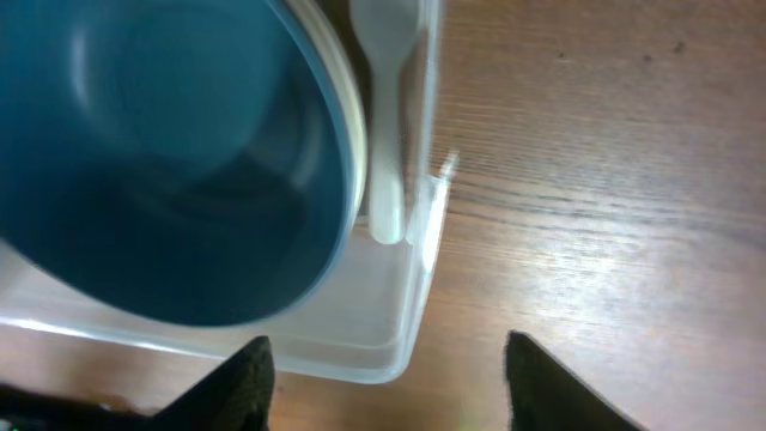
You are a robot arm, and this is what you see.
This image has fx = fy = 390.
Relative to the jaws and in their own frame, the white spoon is 0.00 m right, 0.08 m up and 0.12 m forward.
